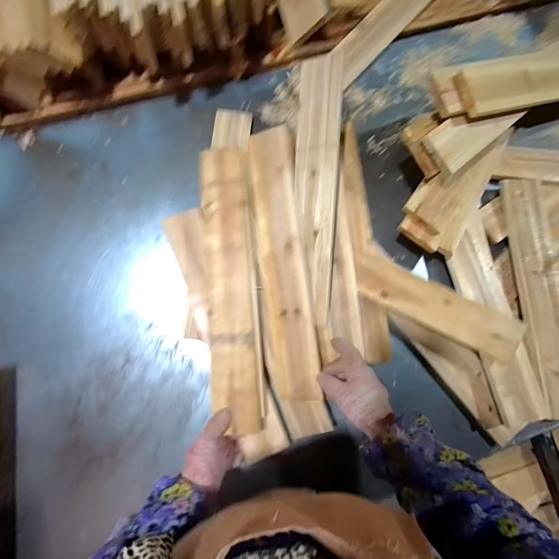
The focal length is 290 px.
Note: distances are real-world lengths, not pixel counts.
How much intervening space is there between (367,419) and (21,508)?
600 mm

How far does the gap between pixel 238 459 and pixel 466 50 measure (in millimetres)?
1047

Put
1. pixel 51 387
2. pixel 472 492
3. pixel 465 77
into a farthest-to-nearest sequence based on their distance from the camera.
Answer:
pixel 51 387 → pixel 465 77 → pixel 472 492

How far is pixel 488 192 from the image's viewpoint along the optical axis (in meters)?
0.653

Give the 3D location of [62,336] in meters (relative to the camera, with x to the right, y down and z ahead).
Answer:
(-0.417, 0.110, 0.567)

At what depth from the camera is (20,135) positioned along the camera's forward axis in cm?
61.5

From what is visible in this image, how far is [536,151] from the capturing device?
0.689 meters

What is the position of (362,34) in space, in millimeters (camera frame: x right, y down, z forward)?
(184, -544, 655)

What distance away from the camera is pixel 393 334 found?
0.597m

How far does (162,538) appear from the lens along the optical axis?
0.231 m

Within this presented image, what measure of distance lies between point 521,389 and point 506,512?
290mm

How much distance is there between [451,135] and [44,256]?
0.789 metres

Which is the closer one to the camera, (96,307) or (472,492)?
(472,492)

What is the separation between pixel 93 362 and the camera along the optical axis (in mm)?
562

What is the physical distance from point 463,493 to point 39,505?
2.166 feet

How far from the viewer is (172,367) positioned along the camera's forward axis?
570mm

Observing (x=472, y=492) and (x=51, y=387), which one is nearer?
(x=472, y=492)

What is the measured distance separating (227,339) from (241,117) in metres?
0.478

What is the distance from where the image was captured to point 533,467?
95.5 cm

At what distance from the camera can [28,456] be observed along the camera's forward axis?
51.7 centimetres

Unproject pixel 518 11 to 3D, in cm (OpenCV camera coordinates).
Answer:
(58.9, -66.1, 72.5)

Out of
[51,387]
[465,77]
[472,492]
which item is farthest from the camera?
[51,387]
